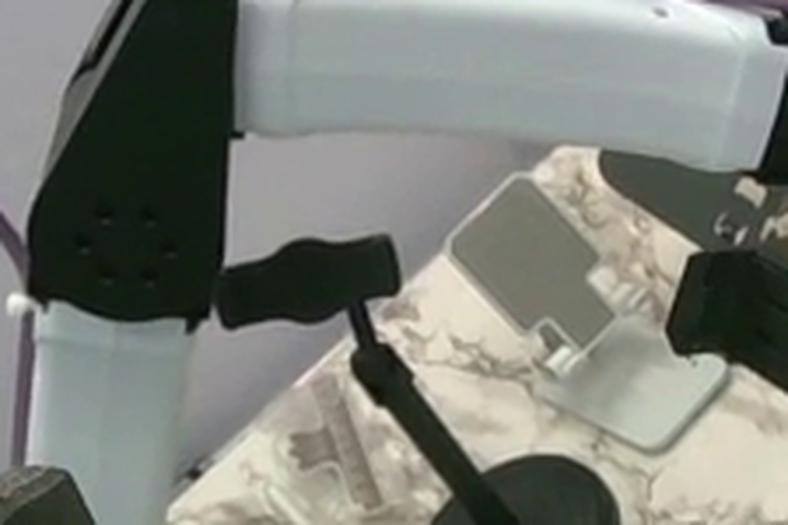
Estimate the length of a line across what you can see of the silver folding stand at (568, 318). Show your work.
Physical span ≈ 15.7 cm
Endpoints: (466, 222), (685, 428)
Apparent span = √((685 − 466)² + (428 − 222)²) = 301 px
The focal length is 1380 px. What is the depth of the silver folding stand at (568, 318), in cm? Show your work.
Distance = focal length × physical span / apparent span = 1380 × 15.7 / 301 = 72.0 cm
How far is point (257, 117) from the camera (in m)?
0.45
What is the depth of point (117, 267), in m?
0.46
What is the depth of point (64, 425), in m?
0.49
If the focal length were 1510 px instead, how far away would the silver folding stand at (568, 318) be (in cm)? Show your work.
Distance = focal length × physical span / apparent span = 1510 × 15.7 / 301 = 78.8 cm
